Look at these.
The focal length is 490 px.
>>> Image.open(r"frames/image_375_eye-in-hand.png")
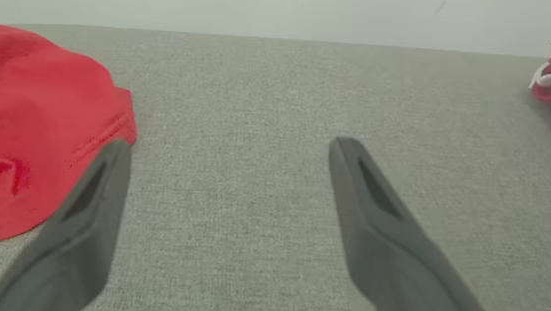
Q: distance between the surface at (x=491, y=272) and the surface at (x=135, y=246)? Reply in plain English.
I get 17.5cm.
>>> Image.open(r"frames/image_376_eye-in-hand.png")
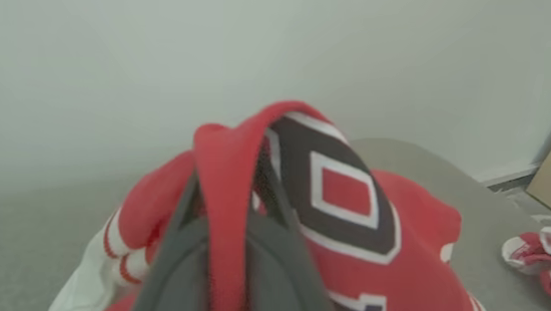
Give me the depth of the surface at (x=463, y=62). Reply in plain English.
Maybe 84.6cm.
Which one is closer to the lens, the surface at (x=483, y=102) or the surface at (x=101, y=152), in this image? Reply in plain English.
The surface at (x=101, y=152) is closer.
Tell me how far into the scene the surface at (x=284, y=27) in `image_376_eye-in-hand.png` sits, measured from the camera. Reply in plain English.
It's roughly 58.8cm from the lens.
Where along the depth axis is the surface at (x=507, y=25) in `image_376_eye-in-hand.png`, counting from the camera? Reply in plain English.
The surface at (x=507, y=25) in `image_376_eye-in-hand.png` sits about 86.1cm away.
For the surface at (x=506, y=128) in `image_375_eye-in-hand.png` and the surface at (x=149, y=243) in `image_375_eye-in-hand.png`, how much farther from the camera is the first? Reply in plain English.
It's 12.2cm farther away.
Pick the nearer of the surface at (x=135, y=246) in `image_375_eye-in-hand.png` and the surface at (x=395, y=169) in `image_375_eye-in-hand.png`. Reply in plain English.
Going with the surface at (x=135, y=246) in `image_375_eye-in-hand.png`.
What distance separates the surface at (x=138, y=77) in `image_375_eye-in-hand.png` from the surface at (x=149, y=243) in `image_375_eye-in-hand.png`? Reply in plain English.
About 17.8cm, straight-line.
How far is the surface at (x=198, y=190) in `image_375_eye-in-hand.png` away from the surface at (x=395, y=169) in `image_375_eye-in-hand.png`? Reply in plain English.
I'd say 11.9cm.
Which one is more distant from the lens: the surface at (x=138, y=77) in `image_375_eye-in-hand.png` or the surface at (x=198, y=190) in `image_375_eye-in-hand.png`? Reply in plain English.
Farther: the surface at (x=138, y=77) in `image_375_eye-in-hand.png`
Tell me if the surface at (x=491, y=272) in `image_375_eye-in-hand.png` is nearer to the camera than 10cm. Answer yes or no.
No.
